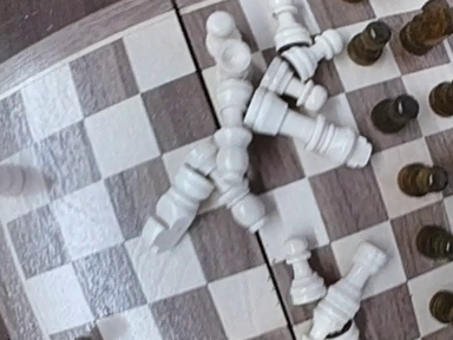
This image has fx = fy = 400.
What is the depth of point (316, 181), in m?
0.174
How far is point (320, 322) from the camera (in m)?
0.166
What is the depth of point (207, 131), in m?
0.172
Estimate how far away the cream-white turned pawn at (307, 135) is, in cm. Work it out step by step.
Physical size: about 1.4 cm
Edge pixels: (303, 146), (316, 116)
Size in pixels = sqrt((316 - 303)^2 + (146 - 116)^2) = 33 px
Depth = focal length * physical size / size in pixels = 400 * 1.4 / 33 = 17.0 cm
